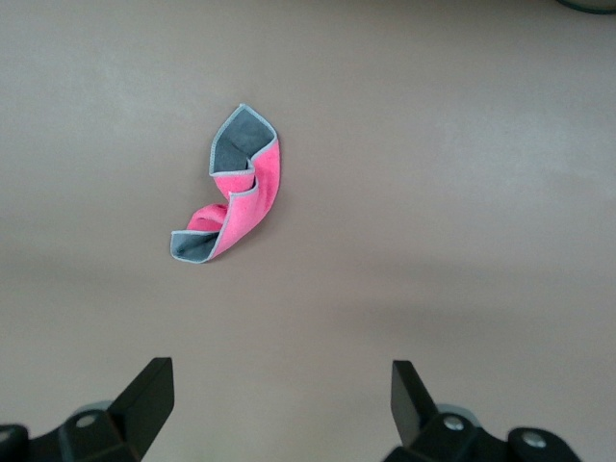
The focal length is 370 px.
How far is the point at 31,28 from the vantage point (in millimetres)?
500

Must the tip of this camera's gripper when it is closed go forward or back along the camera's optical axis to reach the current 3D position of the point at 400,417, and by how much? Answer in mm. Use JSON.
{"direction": "back", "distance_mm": 34}

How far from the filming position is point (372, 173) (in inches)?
21.71

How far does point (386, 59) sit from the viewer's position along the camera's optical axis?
52.4 cm

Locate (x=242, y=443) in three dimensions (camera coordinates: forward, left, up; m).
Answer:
(0.624, 0.115, -0.356)

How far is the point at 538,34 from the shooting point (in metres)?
0.53

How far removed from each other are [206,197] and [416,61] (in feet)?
1.18

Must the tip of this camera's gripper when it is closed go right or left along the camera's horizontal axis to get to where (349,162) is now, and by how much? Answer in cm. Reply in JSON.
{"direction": "right", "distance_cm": 6.9}

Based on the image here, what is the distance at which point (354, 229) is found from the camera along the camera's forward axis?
56.6 cm

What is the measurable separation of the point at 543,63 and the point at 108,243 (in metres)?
0.69

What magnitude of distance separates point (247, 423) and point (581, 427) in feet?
1.89

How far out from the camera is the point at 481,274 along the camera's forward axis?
0.58 meters

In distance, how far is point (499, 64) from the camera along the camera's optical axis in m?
0.53

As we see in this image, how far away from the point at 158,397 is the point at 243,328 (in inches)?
18.27

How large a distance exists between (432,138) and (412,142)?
0.101 ft

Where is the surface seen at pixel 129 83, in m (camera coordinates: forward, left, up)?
(0.517, 0.253, 0.209)

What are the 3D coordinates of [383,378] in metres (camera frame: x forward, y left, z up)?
(0.611, -0.120, -0.241)

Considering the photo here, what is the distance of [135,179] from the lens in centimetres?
54.1

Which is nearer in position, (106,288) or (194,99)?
(194,99)

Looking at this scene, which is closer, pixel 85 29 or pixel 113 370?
pixel 85 29

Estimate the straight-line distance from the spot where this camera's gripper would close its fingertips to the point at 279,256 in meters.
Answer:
0.41

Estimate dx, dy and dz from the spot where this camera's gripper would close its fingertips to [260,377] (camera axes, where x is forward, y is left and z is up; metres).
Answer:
(0.440, 0.070, -0.176)

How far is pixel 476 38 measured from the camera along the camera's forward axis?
523mm

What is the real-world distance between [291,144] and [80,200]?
0.32 metres

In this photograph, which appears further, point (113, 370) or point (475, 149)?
point (113, 370)
